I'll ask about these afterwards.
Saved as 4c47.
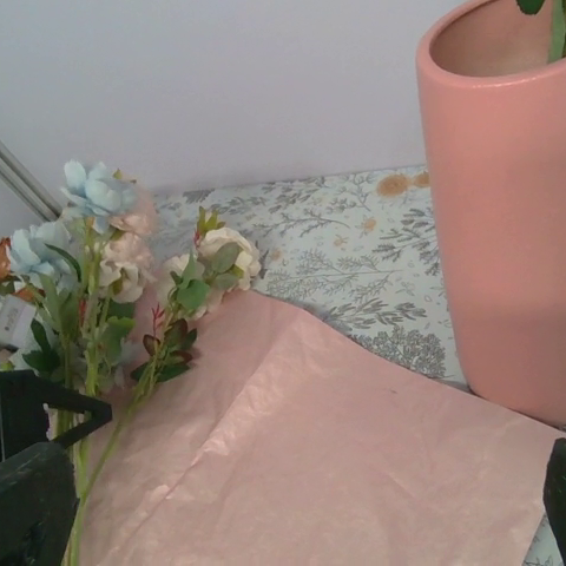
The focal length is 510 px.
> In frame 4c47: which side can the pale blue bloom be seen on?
left
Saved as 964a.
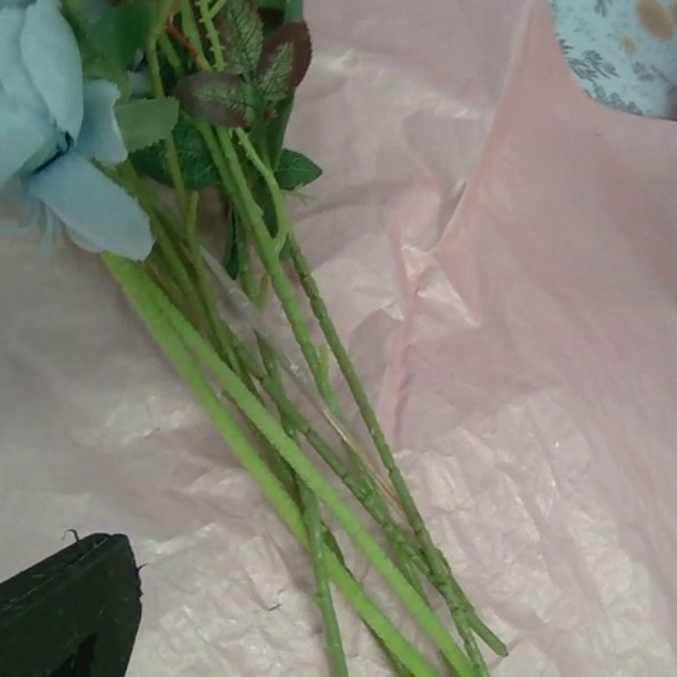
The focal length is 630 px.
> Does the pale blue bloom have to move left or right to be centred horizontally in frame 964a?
right
